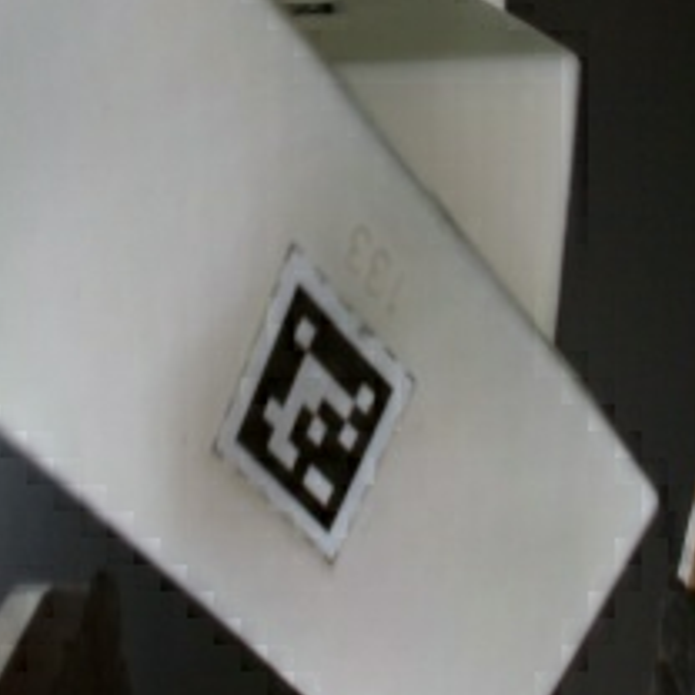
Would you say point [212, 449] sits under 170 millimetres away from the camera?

yep

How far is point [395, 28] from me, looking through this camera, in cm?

14.2 centimetres

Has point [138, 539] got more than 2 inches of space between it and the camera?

yep

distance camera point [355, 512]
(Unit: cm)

9.8 centimetres

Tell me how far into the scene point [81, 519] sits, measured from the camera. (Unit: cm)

28.4 centimetres

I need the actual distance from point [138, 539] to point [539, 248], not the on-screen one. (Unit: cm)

9.4 centimetres

